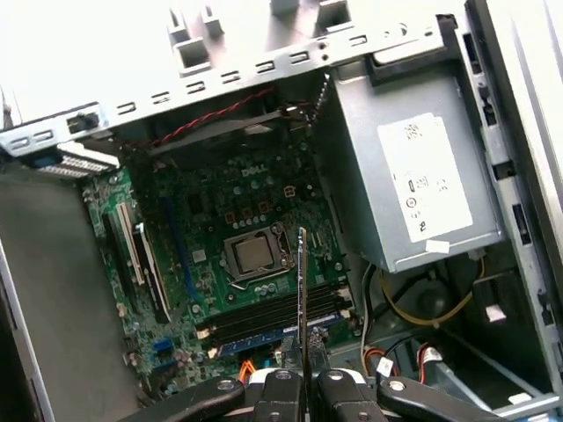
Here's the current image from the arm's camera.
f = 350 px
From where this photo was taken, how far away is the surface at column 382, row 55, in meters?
The surface at column 382, row 55 sits about 0.214 meters away.

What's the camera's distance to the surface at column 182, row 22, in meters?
It's roughly 0.353 meters from the lens.

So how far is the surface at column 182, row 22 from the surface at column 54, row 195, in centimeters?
Around 21.3 centimeters.

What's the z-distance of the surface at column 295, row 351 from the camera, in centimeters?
Depth: 14.0 centimeters.

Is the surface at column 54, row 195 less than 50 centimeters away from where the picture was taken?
yep

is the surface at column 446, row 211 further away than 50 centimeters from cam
nope

